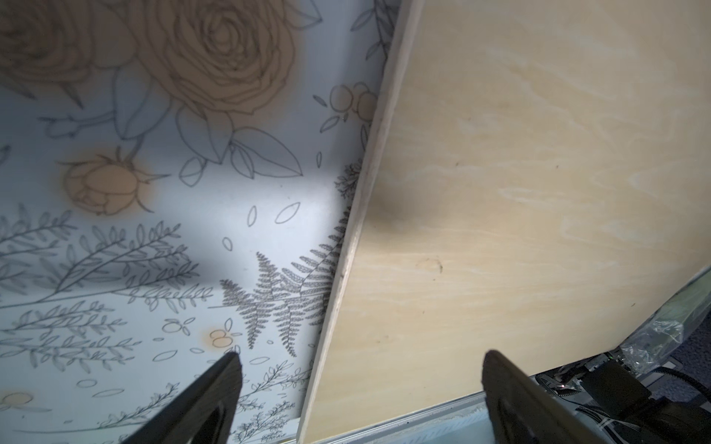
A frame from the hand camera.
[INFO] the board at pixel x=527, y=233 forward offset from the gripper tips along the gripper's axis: 6.6 centimetres
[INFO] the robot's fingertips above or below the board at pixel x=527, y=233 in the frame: below
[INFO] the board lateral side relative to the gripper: right
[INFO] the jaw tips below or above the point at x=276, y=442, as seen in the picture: above
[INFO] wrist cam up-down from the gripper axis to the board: up by 1.5 centimetres
